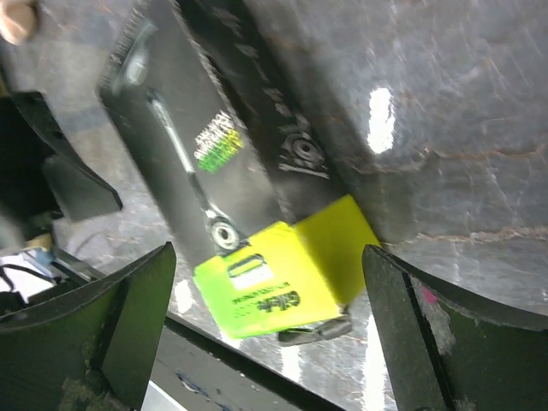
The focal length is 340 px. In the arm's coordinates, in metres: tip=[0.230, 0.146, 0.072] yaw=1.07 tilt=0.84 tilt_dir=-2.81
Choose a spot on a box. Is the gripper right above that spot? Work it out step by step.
Box: pixel (269, 227)
Going straight down, the gripper lands at: (279, 246)
Error right in the picture ≈ -0.006 m
Error up in the picture ≈ 0.008 m
Picture right, in the arm's axes = (cos(yaw), sin(yaw)) = (cos(1.07), sin(1.07)) = (0.480, 0.877)
Picture up, in the arm's axes = (-sin(yaw), cos(yaw)) = (-0.877, 0.480)
Move = error right × picture right + error up × picture up = -0.006 × (0.480, 0.877) + 0.008 × (-0.877, 0.480) = (-0.010, -0.001) m
Target = tip + move = (0.230, 0.146) + (-0.010, -0.001) = (0.220, 0.145) m
Distance to move = √((-0.010)² + (-0.001)²) = 0.010 m
Lined up (within 0.02 m)? 0.010 < 0.02, so yes
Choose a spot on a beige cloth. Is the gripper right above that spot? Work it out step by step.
Beige cloth: pixel (18, 16)
Going straight down, the gripper lands at: (279, 246)
Error right in the picture ≈ -0.363 m
Error up in the picture ≈ 0.140 m
Picture right, in the arm's axes = (cos(yaw), sin(yaw)) = (cos(1.07), sin(1.07)) = (0.480, 0.877)
Picture up, in the arm's axes = (-sin(yaw), cos(yaw)) = (-0.877, 0.480)
Move = error right × picture right + error up × picture up = -0.363 × (0.480, 0.877) + 0.140 × (-0.877, 0.480) = (-0.297, -0.251) m
Target = tip + move = (0.230, 0.146) + (-0.297, -0.251) = (-0.067, -0.105) m
Distance to move = √((-0.297)² + (-0.251)²) = 0.389 m
Lined up (within 0.02 m)? 0.389 ≥ 0.02, so no
